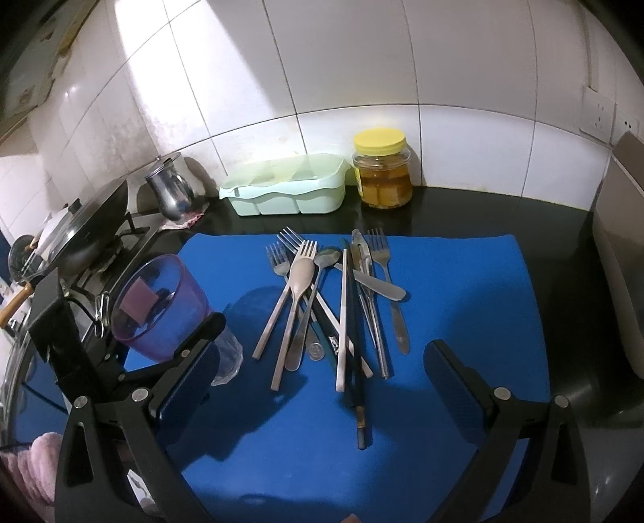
Tell me how far into the scene the pale green tray at x=290, y=189 sits, measured from the camera. Tell me briefly.
Roughly 36 centimeters.

how far past the point at x=381, y=308 is the point at x=369, y=95, depth-wise
Tell me briefly.
by 5 centimeters

Which is nearer to the camera, would you say: the cup at x=157, y=302 or the point at x=300, y=153? Tell me briefly.
The cup at x=157, y=302 is nearer.

Assess if the blue mat at x=463, y=290 is at a larger distance from the camera than the yellow-lidded jar at x=382, y=173.
No

From the camera's point of view, which is nearer: the point at x=487, y=109 or the point at x=405, y=408? Tell me briefly.
The point at x=405, y=408 is closest.

How much distance separates the camera from the counter at x=483, y=213? Tell me briefly.
It's 33 centimeters away.

Depth estimate for the point at x=460, y=98, please. Tell me briefly.
It's about 26 centimeters away.

